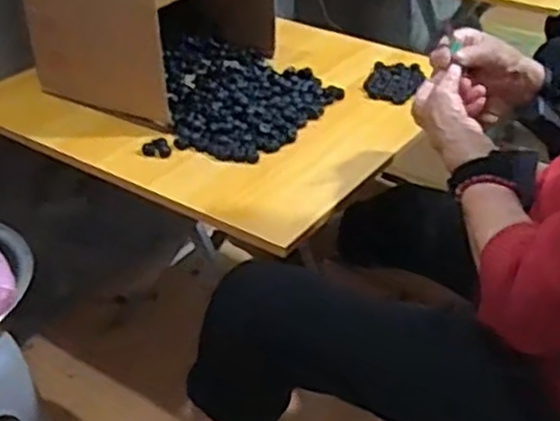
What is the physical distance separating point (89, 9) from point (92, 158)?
0.218 m

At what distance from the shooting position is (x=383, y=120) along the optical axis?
1.106 meters

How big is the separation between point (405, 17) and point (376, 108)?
126.3 cm

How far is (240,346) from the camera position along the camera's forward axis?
914 millimetres

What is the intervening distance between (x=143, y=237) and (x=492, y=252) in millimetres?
822

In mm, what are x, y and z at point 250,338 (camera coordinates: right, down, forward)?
(-36, 158, 915)

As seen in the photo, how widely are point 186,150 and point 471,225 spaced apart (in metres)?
0.417

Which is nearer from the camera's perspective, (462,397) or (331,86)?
(462,397)

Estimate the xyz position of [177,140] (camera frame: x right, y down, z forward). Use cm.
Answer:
(-14.2, -9.4, 103.5)

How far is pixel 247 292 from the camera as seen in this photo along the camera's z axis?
35.54 inches

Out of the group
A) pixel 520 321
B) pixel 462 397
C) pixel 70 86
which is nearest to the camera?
pixel 520 321

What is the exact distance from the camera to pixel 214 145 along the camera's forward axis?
102.1 centimetres

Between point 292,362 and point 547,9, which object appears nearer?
point 292,362

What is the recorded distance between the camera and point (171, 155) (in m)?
1.010

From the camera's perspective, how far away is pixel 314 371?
92.3cm

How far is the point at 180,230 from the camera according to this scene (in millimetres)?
1431

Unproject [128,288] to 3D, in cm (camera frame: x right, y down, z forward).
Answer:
(-29.3, 15.1, 142.9)

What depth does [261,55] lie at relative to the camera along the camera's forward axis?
1.256m

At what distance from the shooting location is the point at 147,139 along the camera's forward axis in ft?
3.402

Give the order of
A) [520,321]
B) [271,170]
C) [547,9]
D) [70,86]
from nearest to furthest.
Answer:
[520,321], [271,170], [70,86], [547,9]

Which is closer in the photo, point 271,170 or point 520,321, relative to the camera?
point 520,321

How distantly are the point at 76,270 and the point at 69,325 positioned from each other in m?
0.109

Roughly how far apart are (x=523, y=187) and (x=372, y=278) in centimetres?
38.9
